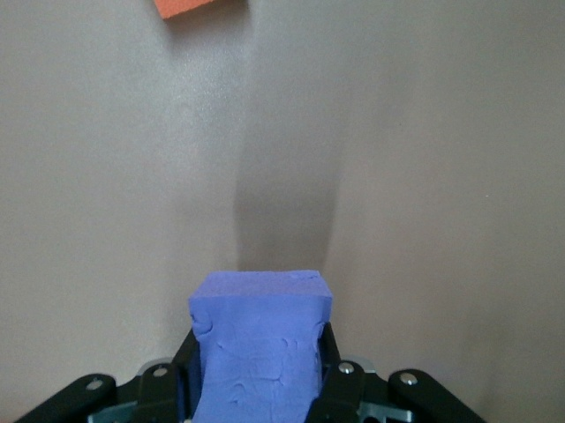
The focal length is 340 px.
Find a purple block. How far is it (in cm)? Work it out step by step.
Pixel: (258, 321)
Edges: (200, 346), (317, 346)
Apparent span = 317 - 200 = 117 px
Real span ≈ 4.7 cm
Distance from the camera = focal length * real span / apparent span = 340 * 4.7 / 117 = 13.7 cm
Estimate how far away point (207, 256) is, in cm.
24.1
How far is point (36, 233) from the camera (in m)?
0.222
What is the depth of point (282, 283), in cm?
15.2
